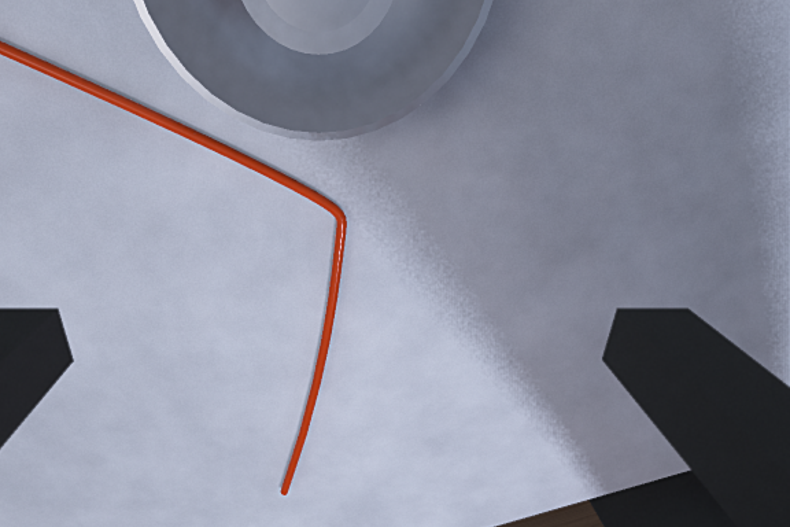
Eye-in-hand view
> How far in front of the tool tip does the bowl @ (x=313, y=10) sit along the approach axis, ignoring sideways offset?
14.3 centimetres
> How far in front of the tool tip does the spot at pixel (x=527, y=196) sit along the approach axis, ignoring sideways offset?
15.0 centimetres
> How far in front of the tool tip does the spot at pixel (x=682, y=137) sit along the approach axis, ignoring sideways offset?
15.3 centimetres
